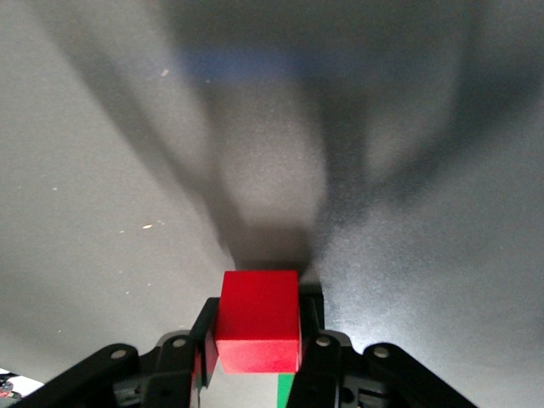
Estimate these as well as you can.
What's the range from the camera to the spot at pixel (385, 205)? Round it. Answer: 13cm
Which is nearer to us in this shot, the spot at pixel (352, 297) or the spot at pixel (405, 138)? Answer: the spot at pixel (405, 138)
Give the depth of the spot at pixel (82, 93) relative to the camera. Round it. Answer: 11cm
